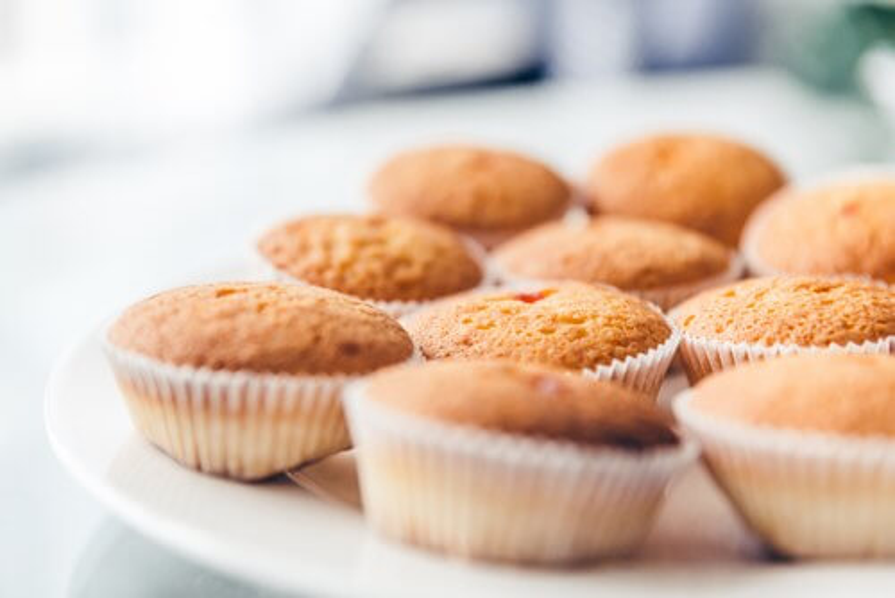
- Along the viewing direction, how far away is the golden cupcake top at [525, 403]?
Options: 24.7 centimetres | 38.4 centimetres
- 38.4 centimetres
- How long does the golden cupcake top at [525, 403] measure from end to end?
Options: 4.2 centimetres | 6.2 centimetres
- 6.2 centimetres
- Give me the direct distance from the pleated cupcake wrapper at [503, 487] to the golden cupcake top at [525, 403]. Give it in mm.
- 18 millimetres.
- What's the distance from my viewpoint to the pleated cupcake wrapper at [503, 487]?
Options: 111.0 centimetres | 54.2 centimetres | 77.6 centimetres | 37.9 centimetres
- 37.9 centimetres
